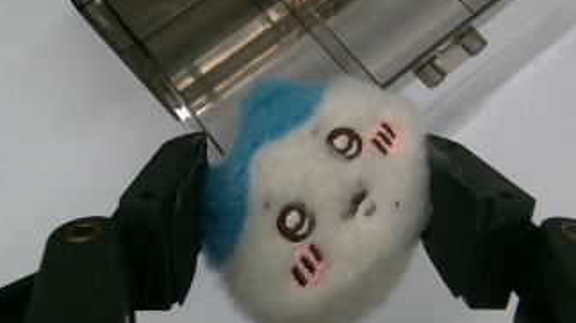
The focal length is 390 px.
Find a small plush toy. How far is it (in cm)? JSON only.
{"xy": [316, 195], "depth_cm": 7.4}
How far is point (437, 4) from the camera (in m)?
0.235
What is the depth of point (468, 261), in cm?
7.6
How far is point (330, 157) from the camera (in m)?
0.076
